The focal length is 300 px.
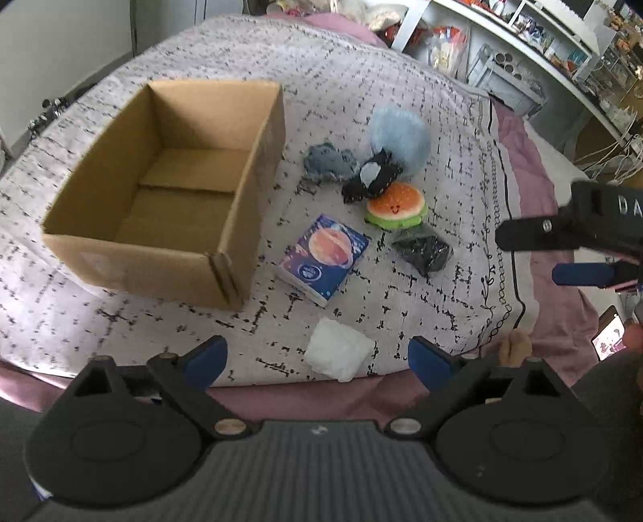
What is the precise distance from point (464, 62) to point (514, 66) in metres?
0.205

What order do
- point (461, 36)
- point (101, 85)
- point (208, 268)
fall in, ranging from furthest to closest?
point (461, 36) → point (101, 85) → point (208, 268)

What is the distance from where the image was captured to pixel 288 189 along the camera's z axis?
0.304m

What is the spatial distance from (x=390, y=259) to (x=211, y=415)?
24.9 cm

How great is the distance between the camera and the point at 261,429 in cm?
5.9

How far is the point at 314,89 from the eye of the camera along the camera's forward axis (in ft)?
1.357

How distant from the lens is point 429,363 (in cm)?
11.2

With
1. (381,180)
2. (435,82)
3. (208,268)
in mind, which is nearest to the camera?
(208,268)

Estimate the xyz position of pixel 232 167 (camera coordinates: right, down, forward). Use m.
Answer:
(-0.092, -0.107, 0.298)

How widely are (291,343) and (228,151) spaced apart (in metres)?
0.221

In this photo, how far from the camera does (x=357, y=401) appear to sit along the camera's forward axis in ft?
0.695

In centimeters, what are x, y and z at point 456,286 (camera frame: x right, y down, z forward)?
(15.1, 2.1, 30.0)

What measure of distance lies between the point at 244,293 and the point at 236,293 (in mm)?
14

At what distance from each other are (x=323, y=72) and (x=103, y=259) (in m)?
0.488

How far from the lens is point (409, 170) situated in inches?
11.93

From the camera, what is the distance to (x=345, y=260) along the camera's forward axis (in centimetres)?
24.8

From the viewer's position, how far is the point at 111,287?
201 millimetres

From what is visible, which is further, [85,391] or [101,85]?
[101,85]

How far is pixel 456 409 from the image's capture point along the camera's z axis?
66 mm

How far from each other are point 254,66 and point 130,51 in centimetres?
144.5

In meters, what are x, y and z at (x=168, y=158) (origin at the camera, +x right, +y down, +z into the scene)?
(-0.173, -0.126, 0.297)

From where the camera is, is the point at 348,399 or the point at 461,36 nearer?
the point at 348,399

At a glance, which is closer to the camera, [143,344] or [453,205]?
[143,344]
